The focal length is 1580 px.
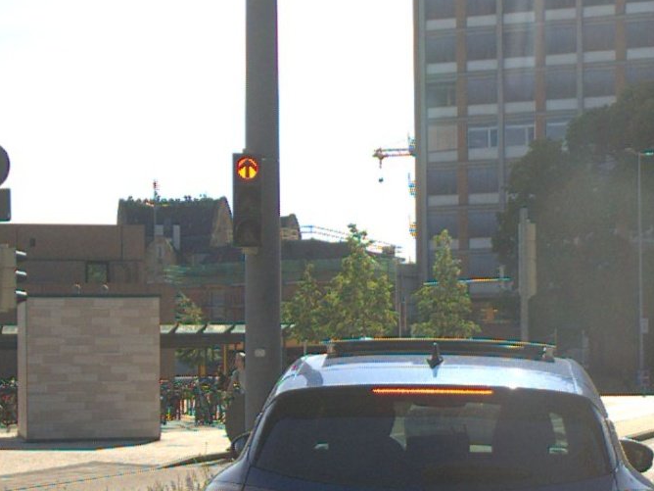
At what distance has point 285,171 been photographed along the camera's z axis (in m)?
14.7

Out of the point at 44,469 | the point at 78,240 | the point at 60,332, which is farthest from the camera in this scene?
the point at 78,240

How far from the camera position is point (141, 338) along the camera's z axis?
32.6 meters

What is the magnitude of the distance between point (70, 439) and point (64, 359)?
61.3 inches

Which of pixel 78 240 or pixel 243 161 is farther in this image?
pixel 78 240

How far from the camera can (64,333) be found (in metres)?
32.2

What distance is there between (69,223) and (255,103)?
186 feet

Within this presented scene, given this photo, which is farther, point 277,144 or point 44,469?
point 44,469

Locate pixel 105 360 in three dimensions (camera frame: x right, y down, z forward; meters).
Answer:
(-4.53, 2.23, 32.34)

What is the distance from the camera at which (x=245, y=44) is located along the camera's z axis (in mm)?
14426

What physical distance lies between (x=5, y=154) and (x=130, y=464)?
556cm

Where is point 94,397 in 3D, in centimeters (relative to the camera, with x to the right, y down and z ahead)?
(-476, 295, 3225)

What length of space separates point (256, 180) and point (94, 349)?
61.6ft

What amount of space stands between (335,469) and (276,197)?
949 cm

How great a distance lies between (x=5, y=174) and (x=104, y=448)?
7424 millimetres

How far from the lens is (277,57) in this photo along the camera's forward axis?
571 inches

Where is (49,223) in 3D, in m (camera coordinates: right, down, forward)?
(-12.22, -0.89, 69.97)

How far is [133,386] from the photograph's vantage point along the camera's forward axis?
32451mm

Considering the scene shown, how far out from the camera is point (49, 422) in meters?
32.0

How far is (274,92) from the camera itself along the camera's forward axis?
14505 mm

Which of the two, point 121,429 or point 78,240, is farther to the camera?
point 78,240

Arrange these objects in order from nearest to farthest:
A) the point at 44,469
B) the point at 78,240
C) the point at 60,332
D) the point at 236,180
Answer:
the point at 236,180 < the point at 44,469 < the point at 60,332 < the point at 78,240

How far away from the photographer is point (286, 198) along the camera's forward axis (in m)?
14.6
